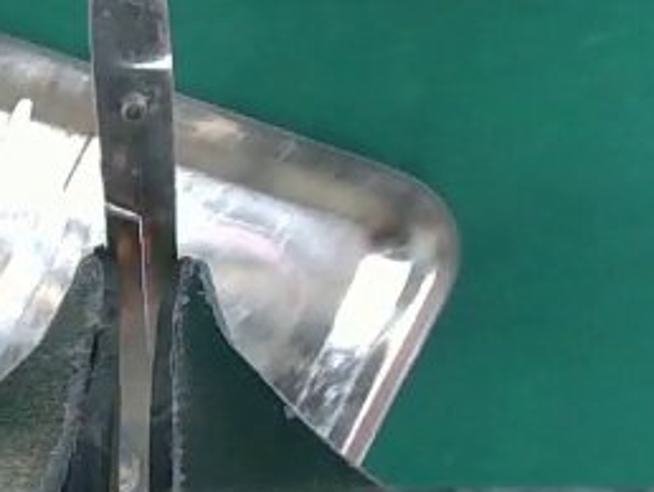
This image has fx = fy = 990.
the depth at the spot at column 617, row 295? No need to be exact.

Roughly 35 cm.

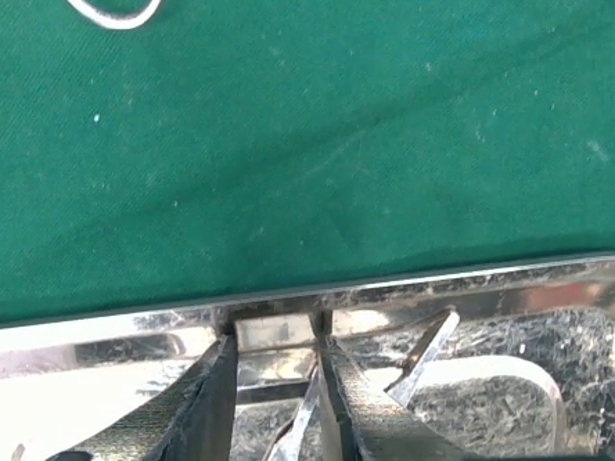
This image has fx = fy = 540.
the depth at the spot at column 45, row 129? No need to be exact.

Roughly 12 cm.

